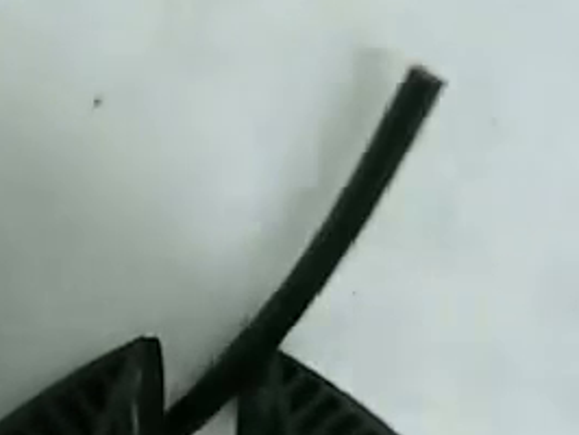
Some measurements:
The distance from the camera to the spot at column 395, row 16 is 4 in.
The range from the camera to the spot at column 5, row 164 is 4 in.
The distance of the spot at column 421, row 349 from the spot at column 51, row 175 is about 2 in.
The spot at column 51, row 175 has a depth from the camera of 4 in.
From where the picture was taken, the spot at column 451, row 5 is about 4 in away.
